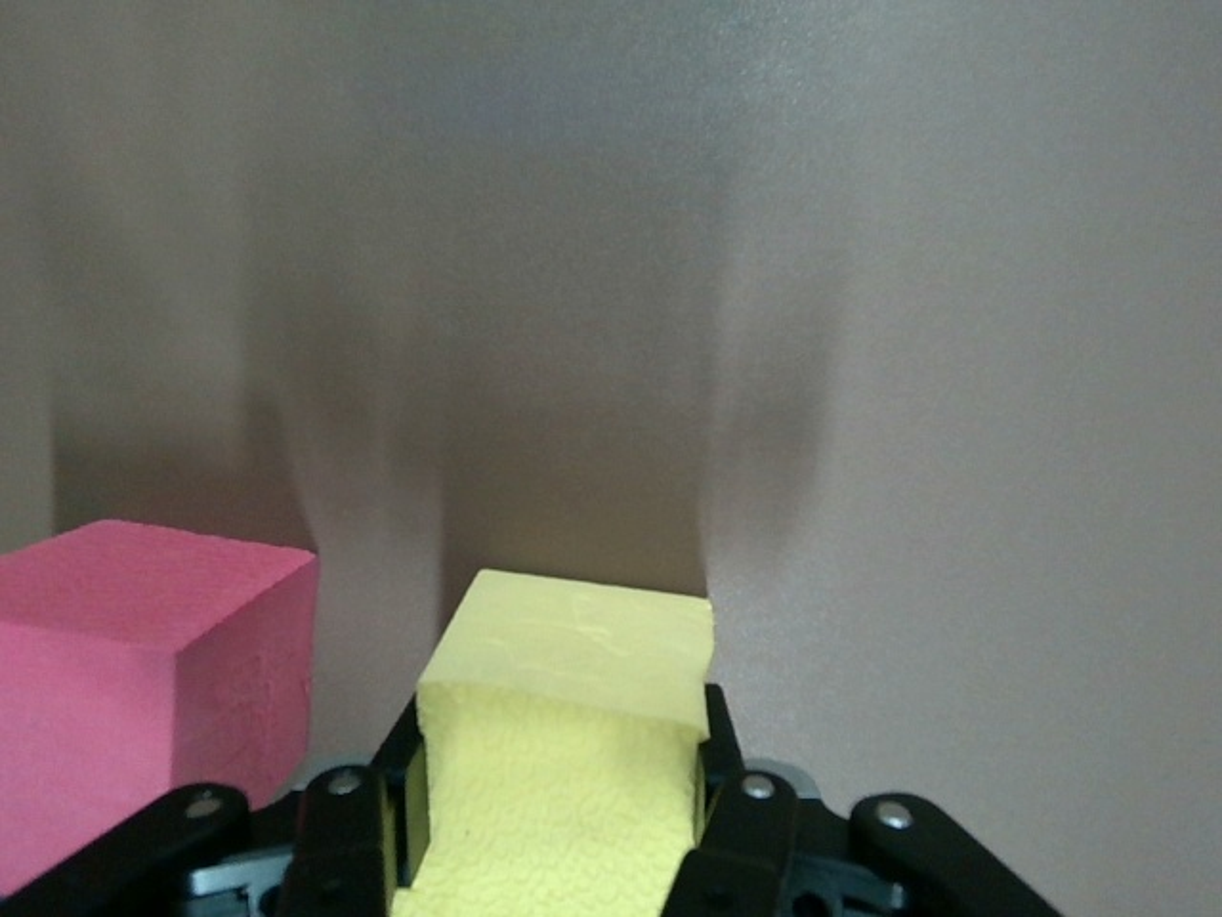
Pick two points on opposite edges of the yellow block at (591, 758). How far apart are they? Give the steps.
Physical size ~ 4.8 cm
Edges: (427, 741), (695, 769)
Size in pixels = sqrt((695 - 427)**2 + (769 - 741)**2) = 269 px
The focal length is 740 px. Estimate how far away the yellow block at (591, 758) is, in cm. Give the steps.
Distance from the camera = focal length * physical size / size in pixels = 740 * 4.8 / 269 = 13.2 cm
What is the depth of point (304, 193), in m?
0.178
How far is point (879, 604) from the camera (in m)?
0.190
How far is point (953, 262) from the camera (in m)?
0.175
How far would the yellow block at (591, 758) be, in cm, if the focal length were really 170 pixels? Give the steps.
Distance from the camera = focal length * physical size / size in pixels = 170 * 4.8 / 269 = 3.0 cm
